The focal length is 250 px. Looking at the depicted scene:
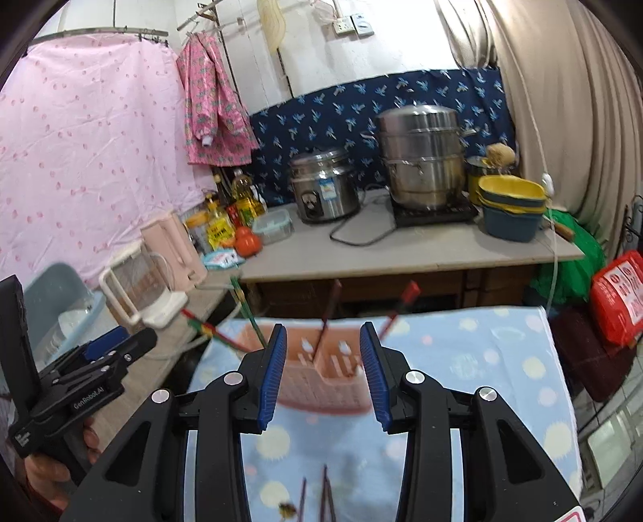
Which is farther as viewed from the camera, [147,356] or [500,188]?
[500,188]

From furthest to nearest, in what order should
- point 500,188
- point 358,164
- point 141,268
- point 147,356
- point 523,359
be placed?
1. point 358,164
2. point 500,188
3. point 141,268
4. point 147,356
5. point 523,359

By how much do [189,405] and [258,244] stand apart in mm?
813

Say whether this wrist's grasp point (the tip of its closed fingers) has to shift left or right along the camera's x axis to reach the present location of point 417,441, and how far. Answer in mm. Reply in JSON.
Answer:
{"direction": "right", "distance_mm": 24}

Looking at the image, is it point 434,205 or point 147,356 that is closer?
point 147,356

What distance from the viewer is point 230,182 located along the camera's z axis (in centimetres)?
114.9

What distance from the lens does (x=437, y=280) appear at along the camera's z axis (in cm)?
71.8

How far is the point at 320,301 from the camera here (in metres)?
0.879

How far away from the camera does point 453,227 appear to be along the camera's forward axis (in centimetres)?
69.3

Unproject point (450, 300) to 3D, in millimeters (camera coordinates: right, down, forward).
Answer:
(478, 115, 845)

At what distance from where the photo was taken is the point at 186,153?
93.0 cm

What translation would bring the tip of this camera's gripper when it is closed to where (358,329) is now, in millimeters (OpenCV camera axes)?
(44, 39, 181)

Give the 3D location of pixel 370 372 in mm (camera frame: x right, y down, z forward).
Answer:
(19, 40, 91)

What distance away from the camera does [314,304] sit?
0.892 metres

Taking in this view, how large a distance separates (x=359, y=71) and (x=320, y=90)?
0.228 meters

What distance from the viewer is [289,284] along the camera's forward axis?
0.859 m

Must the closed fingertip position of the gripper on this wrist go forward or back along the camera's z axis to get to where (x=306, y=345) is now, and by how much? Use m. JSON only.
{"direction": "forward", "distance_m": 0.233}

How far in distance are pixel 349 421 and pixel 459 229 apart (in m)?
0.626

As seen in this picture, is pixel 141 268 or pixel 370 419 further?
pixel 141 268

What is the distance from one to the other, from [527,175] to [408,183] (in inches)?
22.38

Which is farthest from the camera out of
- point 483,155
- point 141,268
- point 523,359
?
point 483,155

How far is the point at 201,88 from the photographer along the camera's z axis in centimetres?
77.0

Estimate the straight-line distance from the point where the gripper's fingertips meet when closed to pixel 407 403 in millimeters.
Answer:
66

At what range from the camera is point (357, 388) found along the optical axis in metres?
0.303

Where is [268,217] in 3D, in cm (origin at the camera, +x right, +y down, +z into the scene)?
(-22.0, -21.2, 96.7)

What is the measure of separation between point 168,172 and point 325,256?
0.799 m

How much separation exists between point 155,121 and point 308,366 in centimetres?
114.6
